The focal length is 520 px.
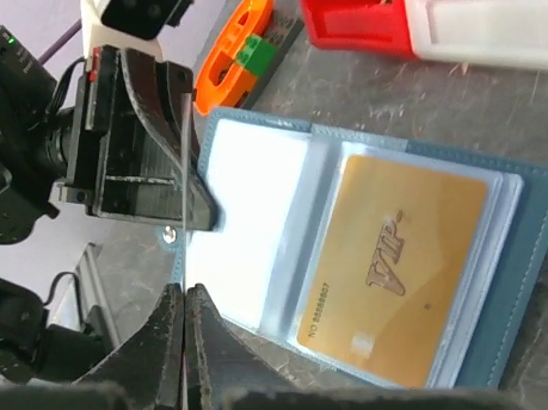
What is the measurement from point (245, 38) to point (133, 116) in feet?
0.861

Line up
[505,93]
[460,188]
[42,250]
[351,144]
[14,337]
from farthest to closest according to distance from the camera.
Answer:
[42,250] > [14,337] > [505,93] > [351,144] > [460,188]

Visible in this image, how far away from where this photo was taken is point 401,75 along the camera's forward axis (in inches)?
13.60

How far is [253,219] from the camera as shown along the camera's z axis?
24.4 centimetres

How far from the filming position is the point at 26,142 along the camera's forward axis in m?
0.336

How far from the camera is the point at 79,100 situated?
0.978 feet

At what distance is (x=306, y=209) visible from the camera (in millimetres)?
230

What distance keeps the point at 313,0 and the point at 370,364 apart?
0.260 metres

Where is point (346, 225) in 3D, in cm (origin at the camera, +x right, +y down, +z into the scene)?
(2.9, 0.9, 22.1)

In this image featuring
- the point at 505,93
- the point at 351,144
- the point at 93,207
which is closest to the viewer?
the point at 351,144

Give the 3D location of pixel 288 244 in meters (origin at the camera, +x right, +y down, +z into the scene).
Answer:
(0.006, 0.018, 0.233)

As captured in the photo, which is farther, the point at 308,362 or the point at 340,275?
the point at 308,362

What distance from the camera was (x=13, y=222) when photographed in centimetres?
36.9

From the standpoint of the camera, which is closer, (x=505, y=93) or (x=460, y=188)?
(x=460, y=188)

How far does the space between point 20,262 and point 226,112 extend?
0.675 metres

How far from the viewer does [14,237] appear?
1.238ft

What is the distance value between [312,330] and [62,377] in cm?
39.5

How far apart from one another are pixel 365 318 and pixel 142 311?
1.186ft

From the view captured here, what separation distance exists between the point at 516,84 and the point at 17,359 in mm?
466

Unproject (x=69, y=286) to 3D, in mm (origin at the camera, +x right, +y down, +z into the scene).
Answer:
(-339, 135, 811)

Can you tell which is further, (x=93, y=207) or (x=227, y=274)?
(x=93, y=207)

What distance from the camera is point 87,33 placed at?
0.992 feet

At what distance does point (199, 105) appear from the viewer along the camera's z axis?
55.6 cm
